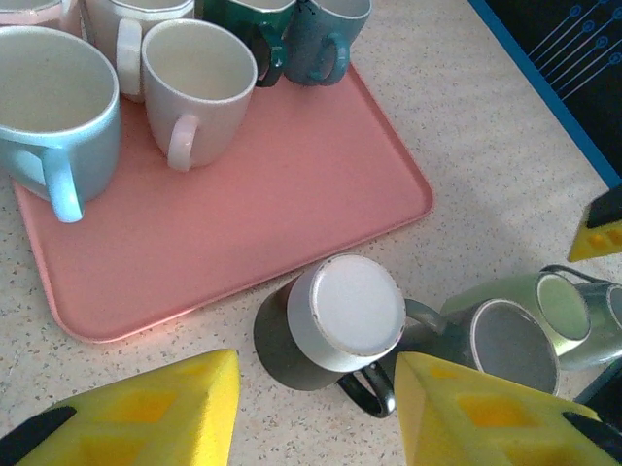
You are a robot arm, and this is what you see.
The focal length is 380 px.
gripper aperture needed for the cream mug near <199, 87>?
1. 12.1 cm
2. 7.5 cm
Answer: 2
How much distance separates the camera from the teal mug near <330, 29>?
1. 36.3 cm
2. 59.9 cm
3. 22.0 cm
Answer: 1
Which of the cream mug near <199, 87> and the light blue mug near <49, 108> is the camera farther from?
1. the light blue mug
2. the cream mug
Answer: 2
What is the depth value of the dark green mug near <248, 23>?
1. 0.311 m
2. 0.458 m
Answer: 1
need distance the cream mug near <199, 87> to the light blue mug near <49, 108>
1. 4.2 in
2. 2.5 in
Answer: 1
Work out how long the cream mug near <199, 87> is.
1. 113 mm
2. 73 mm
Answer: 1
